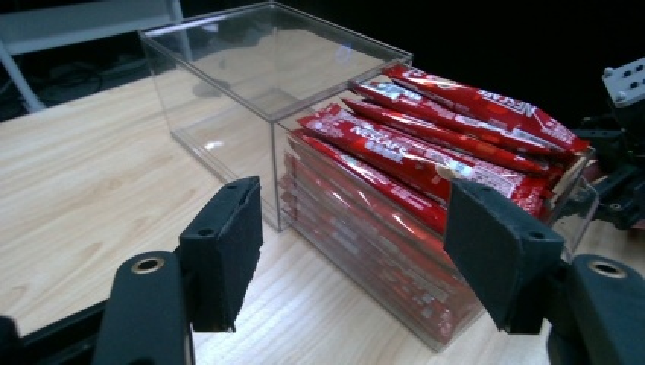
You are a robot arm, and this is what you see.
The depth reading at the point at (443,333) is 20 centimetres.
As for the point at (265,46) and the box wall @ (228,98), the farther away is the point at (265,46).
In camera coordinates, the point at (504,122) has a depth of 22 centimetres.
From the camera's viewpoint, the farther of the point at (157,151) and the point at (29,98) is the point at (29,98).
